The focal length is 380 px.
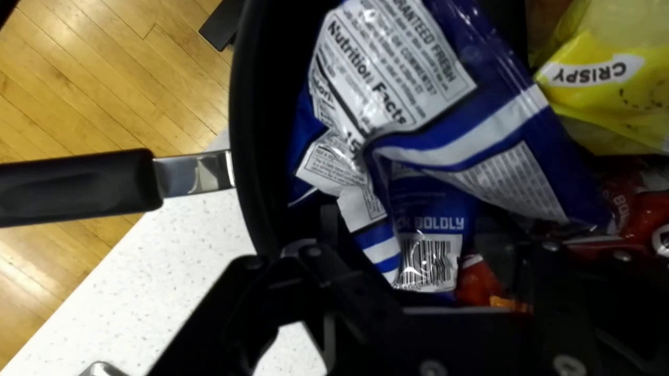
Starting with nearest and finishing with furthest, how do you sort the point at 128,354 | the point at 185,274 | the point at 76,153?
1. the point at 185,274
2. the point at 128,354
3. the point at 76,153

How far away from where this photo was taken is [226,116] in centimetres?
108.2

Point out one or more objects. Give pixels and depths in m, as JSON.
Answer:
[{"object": "red bag", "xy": [639, 214], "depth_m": 0.167}]

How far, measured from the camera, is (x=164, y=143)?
1116 millimetres

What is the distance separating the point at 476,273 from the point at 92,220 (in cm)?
132.8

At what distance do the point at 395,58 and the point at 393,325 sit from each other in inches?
3.42

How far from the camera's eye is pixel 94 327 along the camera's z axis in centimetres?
26.2

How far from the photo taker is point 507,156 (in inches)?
5.13

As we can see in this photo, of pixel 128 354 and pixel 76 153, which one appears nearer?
pixel 128 354

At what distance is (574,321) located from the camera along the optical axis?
0.079 metres

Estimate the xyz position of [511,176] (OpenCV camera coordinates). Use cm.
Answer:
(6.1, -0.3, 13.5)

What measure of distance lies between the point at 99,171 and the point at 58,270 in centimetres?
143.9

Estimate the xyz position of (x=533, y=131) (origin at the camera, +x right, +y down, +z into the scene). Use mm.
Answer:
(64, -17, 125)

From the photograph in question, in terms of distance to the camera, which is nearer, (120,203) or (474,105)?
(474,105)

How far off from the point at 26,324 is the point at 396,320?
5.739ft

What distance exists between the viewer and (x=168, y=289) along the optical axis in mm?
250

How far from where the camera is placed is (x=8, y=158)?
1.151 metres

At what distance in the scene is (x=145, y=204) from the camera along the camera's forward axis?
15.3 cm
